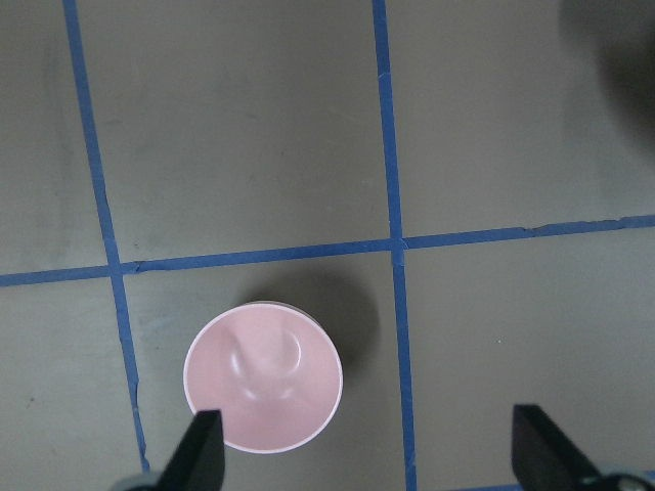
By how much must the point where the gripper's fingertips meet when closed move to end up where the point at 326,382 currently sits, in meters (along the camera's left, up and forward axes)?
(0.014, -0.049, 0.216)

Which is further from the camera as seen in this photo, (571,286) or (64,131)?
(571,286)

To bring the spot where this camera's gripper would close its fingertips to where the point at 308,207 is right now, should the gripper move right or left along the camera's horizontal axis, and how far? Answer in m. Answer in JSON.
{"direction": "left", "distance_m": 0.029}

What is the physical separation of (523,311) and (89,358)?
37.4 cm

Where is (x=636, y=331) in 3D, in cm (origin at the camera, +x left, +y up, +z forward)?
(-26.4, -7.3, 40.7)

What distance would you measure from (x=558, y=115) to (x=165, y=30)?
31.2 centimetres

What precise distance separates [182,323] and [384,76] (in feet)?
0.86

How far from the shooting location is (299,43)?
14.35 inches

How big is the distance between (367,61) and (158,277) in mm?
243

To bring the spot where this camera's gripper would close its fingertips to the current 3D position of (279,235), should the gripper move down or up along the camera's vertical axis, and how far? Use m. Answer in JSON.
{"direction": "up", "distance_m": 0.067}

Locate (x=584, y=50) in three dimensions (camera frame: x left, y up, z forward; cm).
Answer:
(-19.8, 15.2, 36.6)

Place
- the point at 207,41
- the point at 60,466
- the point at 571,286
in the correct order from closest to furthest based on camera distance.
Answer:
the point at 207,41, the point at 571,286, the point at 60,466

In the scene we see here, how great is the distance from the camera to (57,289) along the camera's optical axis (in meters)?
0.40

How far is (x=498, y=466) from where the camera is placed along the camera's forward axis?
42.9 cm

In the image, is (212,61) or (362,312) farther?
(362,312)

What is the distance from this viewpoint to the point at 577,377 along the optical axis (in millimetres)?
414

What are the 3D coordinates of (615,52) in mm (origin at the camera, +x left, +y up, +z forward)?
(-222, 151, 367)

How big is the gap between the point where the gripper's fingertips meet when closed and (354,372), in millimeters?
258

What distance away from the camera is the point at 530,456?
0.13 m

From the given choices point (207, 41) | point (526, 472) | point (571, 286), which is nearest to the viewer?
point (526, 472)

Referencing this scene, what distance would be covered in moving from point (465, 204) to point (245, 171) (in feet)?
0.59

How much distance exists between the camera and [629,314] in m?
0.40

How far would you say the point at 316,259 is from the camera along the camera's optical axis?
39.5 centimetres

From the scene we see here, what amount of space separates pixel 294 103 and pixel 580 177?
0.780 ft

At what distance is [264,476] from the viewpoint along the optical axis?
431mm

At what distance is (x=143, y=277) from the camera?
0.40 metres

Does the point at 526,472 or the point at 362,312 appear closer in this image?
the point at 526,472
